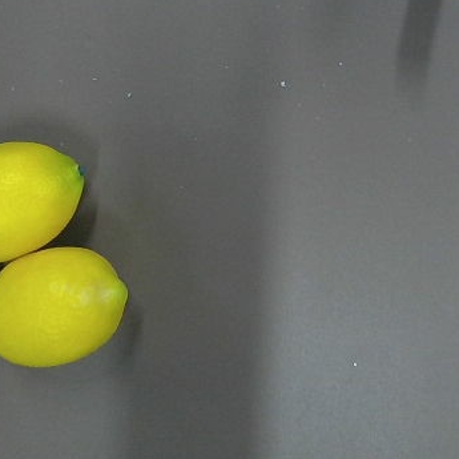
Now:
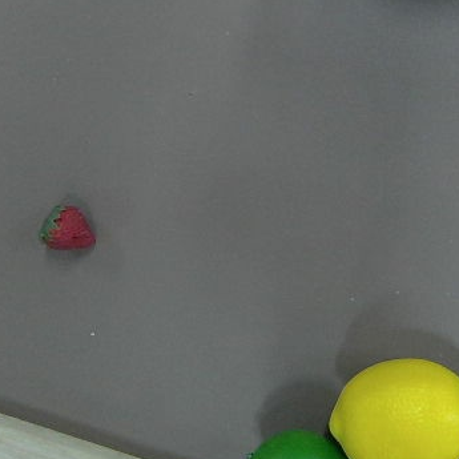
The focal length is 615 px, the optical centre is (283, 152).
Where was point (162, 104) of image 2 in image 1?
out of view
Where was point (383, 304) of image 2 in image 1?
[4, 106]
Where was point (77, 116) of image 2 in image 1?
out of view
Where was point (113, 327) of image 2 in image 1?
out of view
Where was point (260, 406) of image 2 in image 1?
out of view
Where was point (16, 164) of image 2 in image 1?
out of view
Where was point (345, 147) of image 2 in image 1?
out of view
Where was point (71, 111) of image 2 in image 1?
out of view
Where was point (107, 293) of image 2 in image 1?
out of view
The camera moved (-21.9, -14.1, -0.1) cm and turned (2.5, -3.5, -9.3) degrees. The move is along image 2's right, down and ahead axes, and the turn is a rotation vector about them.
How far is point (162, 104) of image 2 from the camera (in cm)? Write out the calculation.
Same point in image 1: out of view, so can't triangulate
Depth by eye ≈ 45.0 cm
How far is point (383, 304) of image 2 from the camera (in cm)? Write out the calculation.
Same point in image 1: (4, 106)
Lens distortion: small
Corrected for the turn = (4, 106) rotated by (-2.5, 3.5, 9.3) degrees = (57, 93)
Shift in x = 57 - 383 = -326 px
Pixels from centre = 57 - 283 = -226 px
Depth = (focal length × move right - pixels from centre × move ahead) / shift = (615 × (-21.9) - (-226) × (-0.1)) / (-326) = (-13468.5 - 22.6) / (-326) = -13491.1 / (-326) = 41.4 cm
